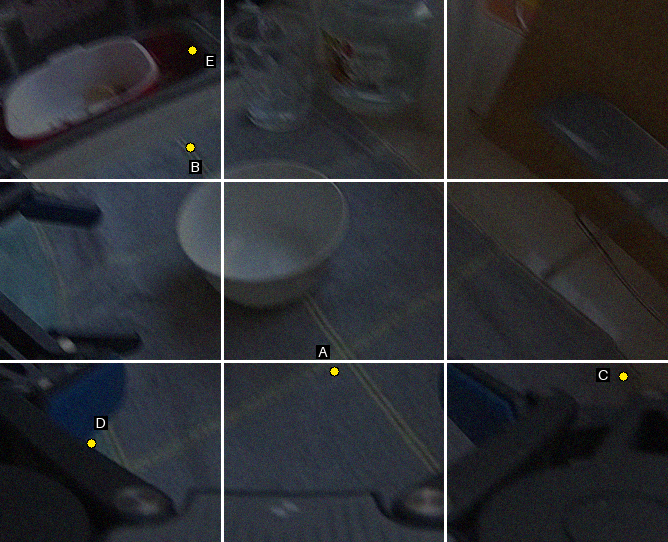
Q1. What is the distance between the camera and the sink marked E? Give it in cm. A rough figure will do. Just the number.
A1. 58

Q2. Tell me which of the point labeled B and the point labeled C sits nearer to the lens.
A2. point labeled C

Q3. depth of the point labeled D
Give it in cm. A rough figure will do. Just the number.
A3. 26

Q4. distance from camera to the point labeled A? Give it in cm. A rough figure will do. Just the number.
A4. 30

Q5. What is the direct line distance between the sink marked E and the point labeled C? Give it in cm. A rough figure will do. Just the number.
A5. 61

